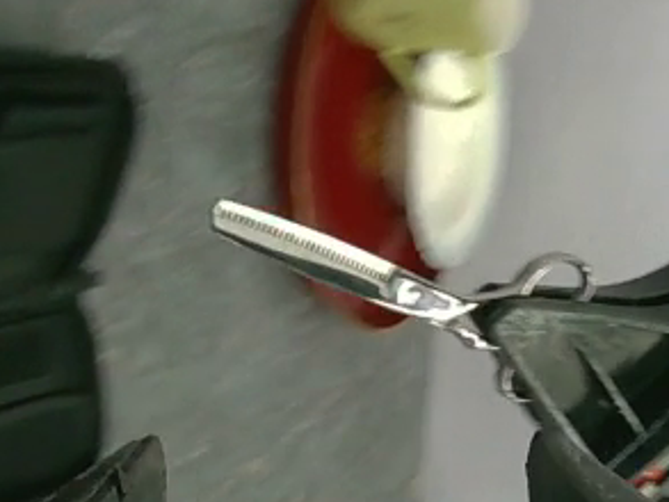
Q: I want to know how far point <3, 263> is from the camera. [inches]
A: Approximately 15.5 in.
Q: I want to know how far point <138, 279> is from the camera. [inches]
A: Approximately 19.2 in.
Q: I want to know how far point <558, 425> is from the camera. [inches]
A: Approximately 12.3 in.
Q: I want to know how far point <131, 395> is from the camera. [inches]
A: Approximately 19.4 in.
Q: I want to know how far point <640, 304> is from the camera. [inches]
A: Approximately 13.1 in.
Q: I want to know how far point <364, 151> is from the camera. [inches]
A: Approximately 27.2 in.
